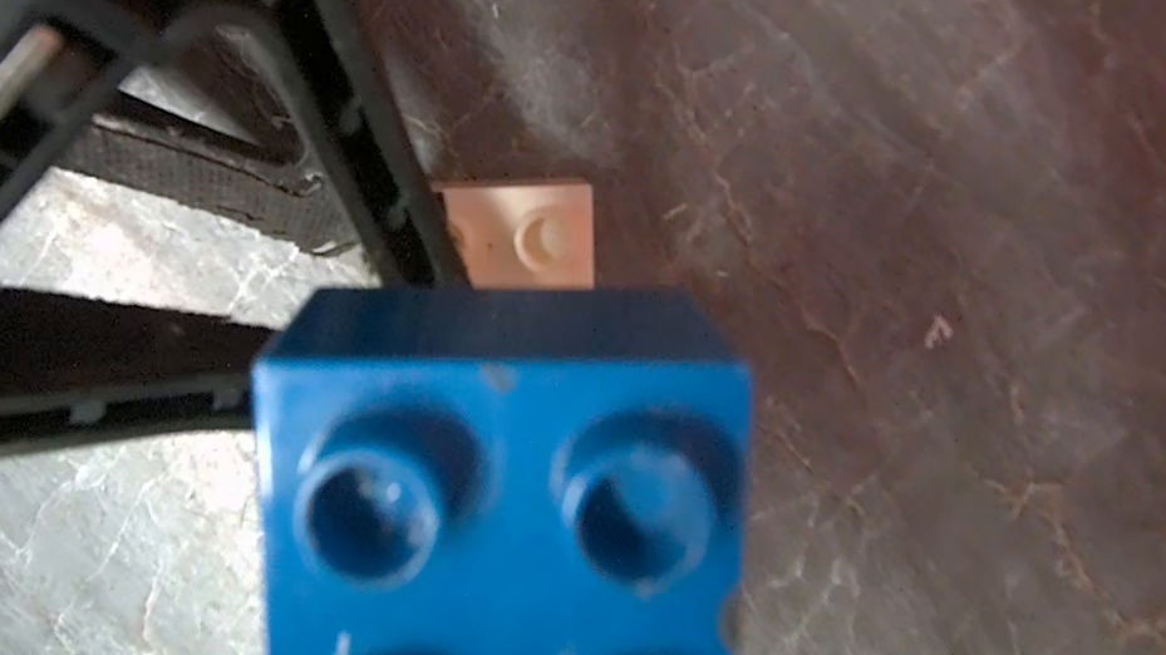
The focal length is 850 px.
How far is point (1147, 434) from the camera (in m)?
0.15
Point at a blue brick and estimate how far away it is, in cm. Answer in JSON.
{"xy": [505, 444], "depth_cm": 5.6}
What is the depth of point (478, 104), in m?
0.15
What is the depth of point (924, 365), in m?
0.15
